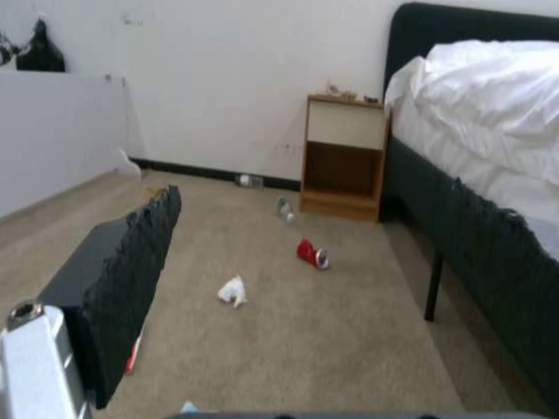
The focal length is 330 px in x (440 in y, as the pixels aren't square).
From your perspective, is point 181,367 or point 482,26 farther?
point 482,26

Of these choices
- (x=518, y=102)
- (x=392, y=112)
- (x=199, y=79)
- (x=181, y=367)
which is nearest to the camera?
(x=518, y=102)

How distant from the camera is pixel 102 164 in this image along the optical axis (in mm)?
1772

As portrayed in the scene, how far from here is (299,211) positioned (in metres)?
1.634

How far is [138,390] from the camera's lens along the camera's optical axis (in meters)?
0.671

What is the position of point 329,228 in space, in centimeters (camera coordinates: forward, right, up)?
(149.4, 22.7, -6.4)

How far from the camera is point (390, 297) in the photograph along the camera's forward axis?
1052 millimetres

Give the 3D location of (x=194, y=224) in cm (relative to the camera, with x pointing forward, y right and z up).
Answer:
(139.5, -35.8, -4.6)

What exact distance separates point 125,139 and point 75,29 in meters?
0.555

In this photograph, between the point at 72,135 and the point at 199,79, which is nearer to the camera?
the point at 72,135

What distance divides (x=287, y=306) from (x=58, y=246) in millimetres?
802

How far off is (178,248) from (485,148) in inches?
38.58

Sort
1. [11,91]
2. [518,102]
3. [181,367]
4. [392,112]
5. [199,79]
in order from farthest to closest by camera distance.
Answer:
1. [199,79]
2. [392,112]
3. [11,91]
4. [181,367]
5. [518,102]

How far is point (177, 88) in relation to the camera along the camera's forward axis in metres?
1.914

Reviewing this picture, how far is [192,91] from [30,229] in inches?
38.79

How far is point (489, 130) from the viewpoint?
667 millimetres

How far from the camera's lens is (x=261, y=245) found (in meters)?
1.288

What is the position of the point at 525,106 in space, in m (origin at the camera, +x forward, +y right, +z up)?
(0.557, 0.435, 0.136)

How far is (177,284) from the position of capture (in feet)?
3.303

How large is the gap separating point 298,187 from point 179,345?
123.5 centimetres

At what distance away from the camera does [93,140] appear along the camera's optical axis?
1.691m

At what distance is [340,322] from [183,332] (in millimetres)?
421
